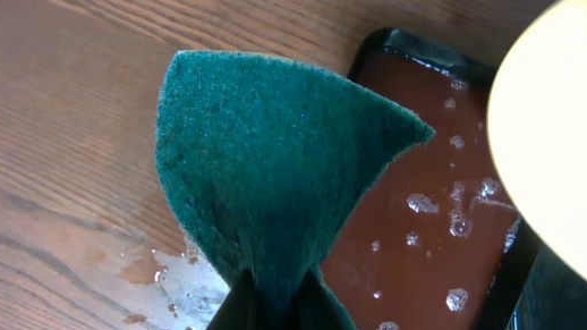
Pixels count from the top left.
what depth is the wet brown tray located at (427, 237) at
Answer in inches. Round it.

13 inches

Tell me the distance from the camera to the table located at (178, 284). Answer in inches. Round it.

13 inches

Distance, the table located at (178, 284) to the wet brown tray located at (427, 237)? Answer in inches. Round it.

9 inches

